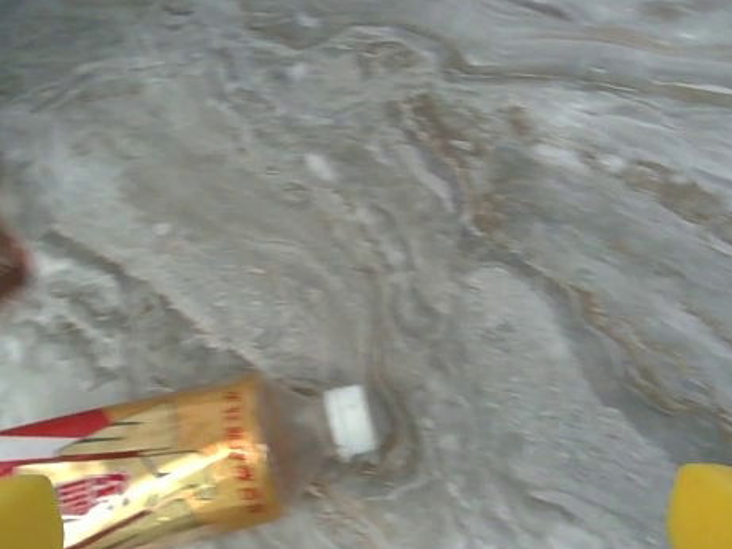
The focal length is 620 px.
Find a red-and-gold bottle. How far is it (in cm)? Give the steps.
Pixel: (151, 479)
Edge pixels: (148, 400), (179, 536)
Span in the image = √((179 - 148)² + (536 - 400)²) = 139 px
Physical span ≈ 5.7 cm
Distance from the camera = focal length · physical span / span in the image = 620 · 5.7 / 139 = 25.4 cm
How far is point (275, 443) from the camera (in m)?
0.260
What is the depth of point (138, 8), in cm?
59.5
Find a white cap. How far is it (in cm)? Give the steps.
Pixel: (351, 421)
Edge pixels: (341, 387), (359, 455)
Span in the image = √((359 - 341)² + (455 - 387)²) = 70 px
Physical span ≈ 3.0 cm
Distance from the camera = focal length · physical span / span in the image = 620 · 3.0 / 70 = 26.6 cm
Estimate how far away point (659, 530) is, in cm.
25.9
